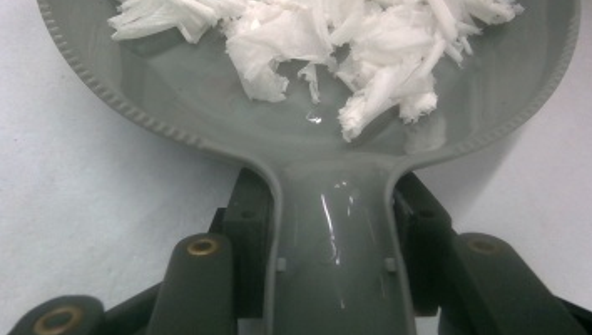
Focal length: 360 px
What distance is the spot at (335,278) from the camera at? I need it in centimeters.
Maybe 7.0 centimeters.

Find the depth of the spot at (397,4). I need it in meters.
0.110 meters, roughly.

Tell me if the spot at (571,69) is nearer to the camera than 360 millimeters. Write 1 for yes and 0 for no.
1

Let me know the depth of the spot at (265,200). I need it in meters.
Approximately 0.079 meters.

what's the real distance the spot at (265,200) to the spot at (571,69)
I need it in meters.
roughly 0.154 meters

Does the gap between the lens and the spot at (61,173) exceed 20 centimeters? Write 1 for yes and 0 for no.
0

